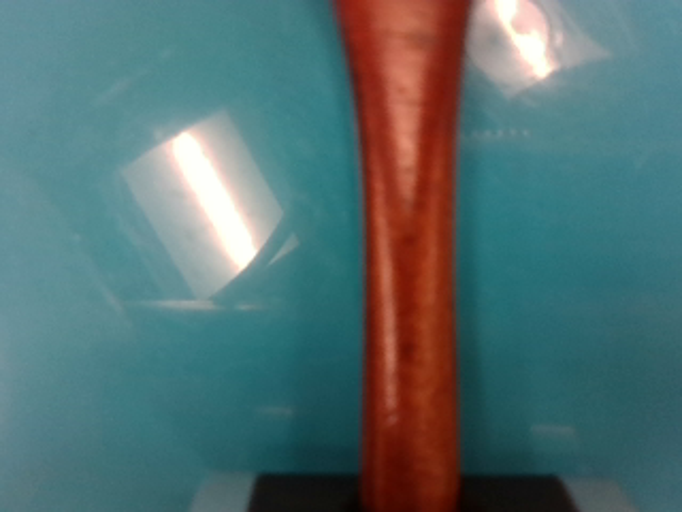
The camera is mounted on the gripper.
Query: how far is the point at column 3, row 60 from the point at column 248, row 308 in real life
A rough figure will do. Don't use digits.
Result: two inches
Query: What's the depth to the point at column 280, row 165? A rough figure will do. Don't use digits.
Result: four inches
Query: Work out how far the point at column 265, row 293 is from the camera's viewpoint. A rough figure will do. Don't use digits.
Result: four inches
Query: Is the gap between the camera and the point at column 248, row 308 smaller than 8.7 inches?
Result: yep
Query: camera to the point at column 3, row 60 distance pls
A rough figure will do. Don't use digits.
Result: four inches
